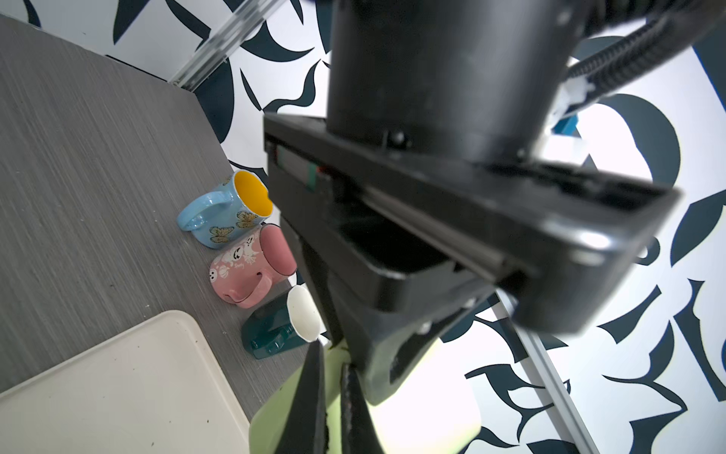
The camera sees the pink mug located at (243, 263) at a depth of 378mm.
Of the blue mug located at (219, 220) and the point at (165, 384), the more remote from the camera is the blue mug located at (219, 220).
In this image, the depth of the point at (230, 380) is roughly 369mm.
The estimated depth of the point at (500, 395) from the camera is 553mm.
